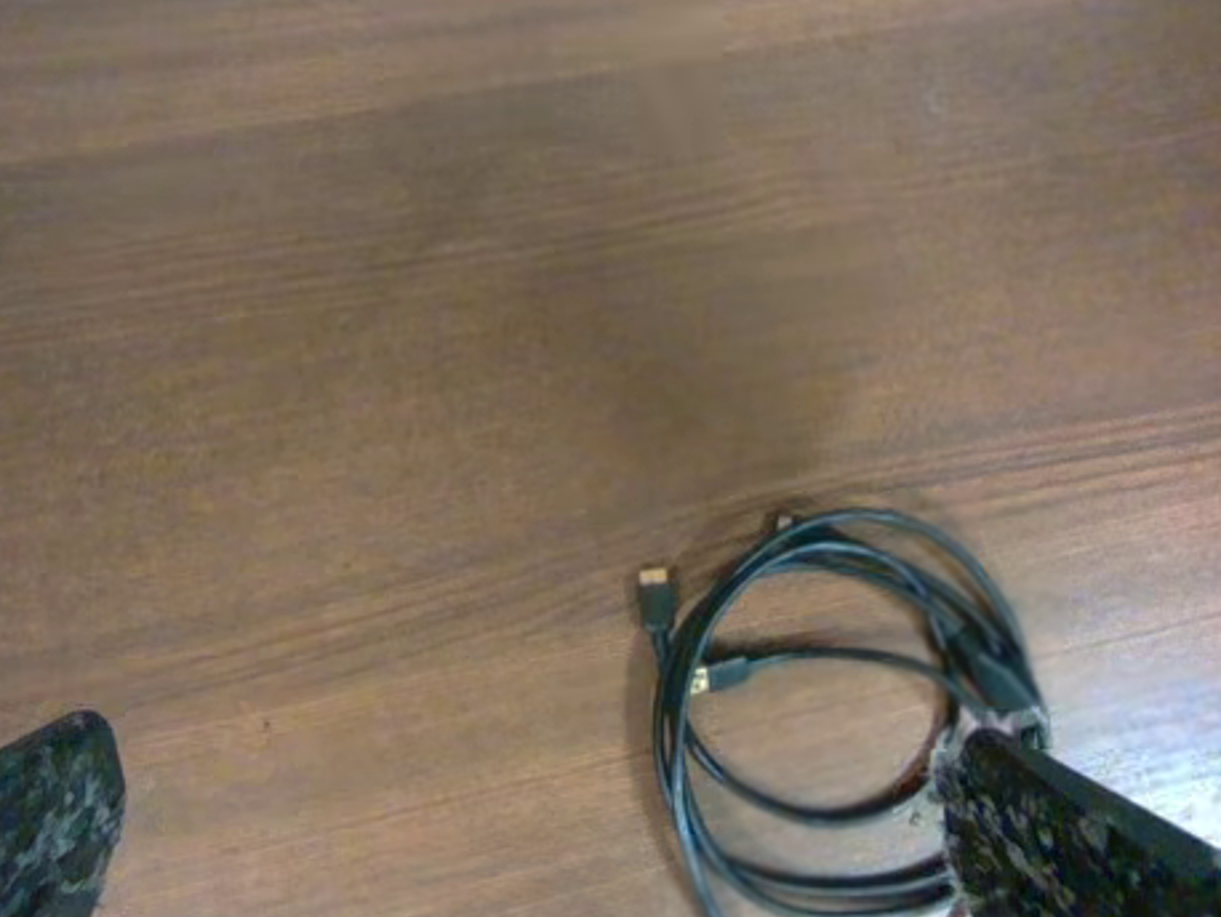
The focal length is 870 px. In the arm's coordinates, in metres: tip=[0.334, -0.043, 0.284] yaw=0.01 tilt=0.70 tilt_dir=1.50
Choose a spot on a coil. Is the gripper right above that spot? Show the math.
Coil: at (673, 742)
Where the gripper would land: (506, 702)
Error right in the image: about 0.071 m
Error up in the image: about -0.016 m
Image right, in the arm's axes = (cos(yaw), sin(yaw)) = (cos(0.01), sin(0.01)) = (1.000, 0.010)
Image up, in the arm's axes = (-sin(yaw), cos(yaw)) = (-0.010, 1.000)
Move = error right * image right + error up * image up = 0.071 * (1.000, 0.010) + (-0.016) * (-0.010, 1.000) = (0.071, -0.015) m
New position = tip + move = (0.334, -0.043) + (0.071, -0.015) = (0.405, -0.058) m
Length of the move = sqrt(0.071^2 + (-0.015)^2) = 0.073 m
Lined up (within 0.02 m)? 0.073 >= 0.02, so no
